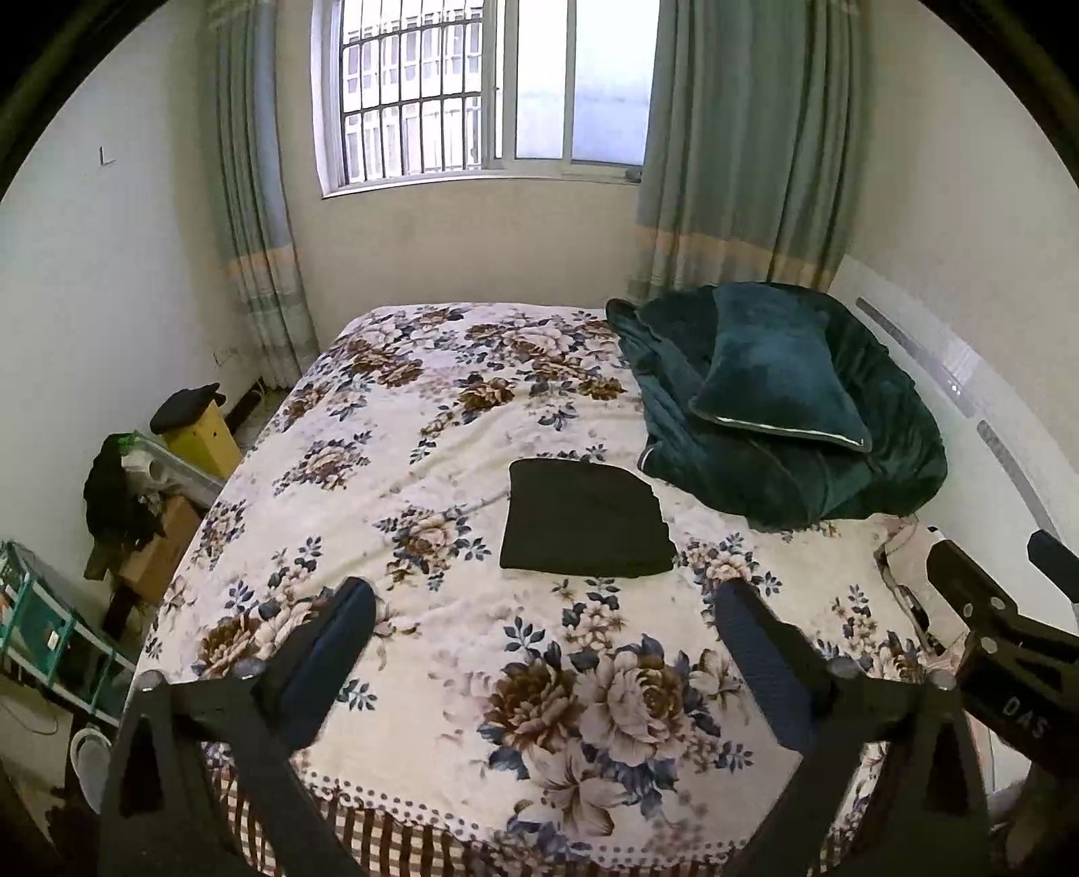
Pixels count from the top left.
Depth-wise, of the heaped green blanket at column 769, row 479 and the flowered blanket at column 518, row 720, the nearer is the flowered blanket.
Side to side, the width of the black garment at column 578, row 519 is about 293 mm.
The black garment at column 578, row 519 appears at a camera distance of 738 mm.
